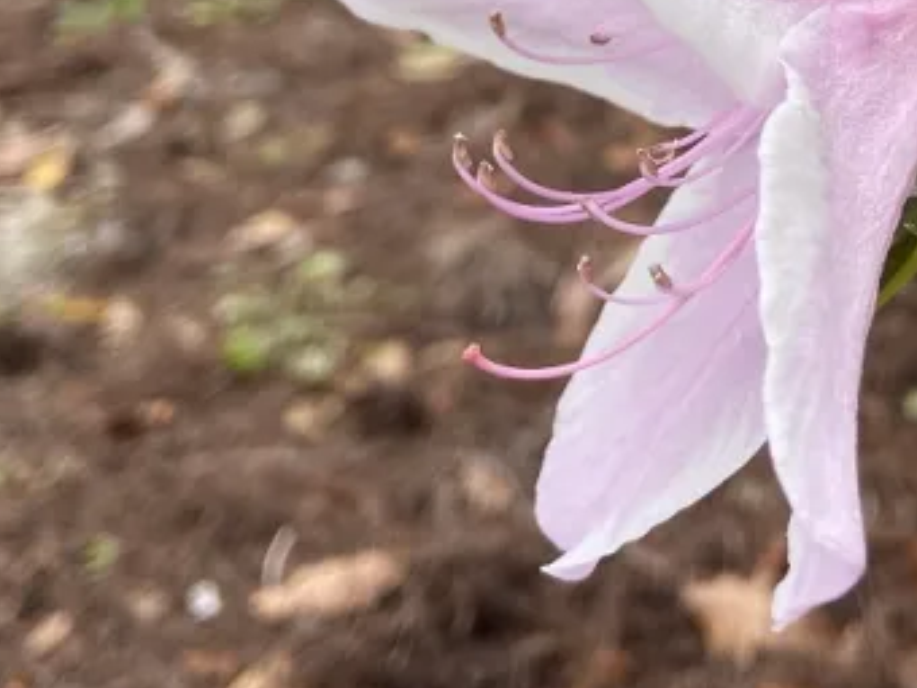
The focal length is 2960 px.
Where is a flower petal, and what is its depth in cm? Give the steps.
Position in the image: (842, 244)
Opposite edges: (783, 621), (880, 1)
Apparent span = √((880 - 783)² + (621 - 1)²) = 628 px
True span ≈ 4.0 cm
Depth = focal length · true span / apparent span = 2960 · 4.0 / 628 = 18.9 cm
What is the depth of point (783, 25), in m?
0.199
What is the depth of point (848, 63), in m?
0.198
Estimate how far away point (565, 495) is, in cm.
22.0
